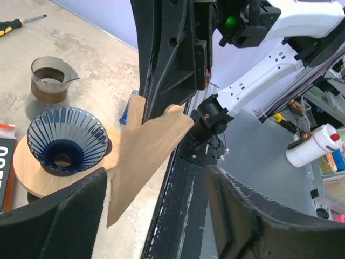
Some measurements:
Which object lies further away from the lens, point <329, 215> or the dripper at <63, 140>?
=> Point <329, 215>
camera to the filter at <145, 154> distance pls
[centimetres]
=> 17.5 centimetres
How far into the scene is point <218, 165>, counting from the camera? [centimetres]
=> 66.5 centimetres
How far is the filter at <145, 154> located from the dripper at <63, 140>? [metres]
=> 0.205 metres
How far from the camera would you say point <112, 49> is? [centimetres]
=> 75.2 centimetres
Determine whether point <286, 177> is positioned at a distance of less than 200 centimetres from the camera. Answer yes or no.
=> Yes
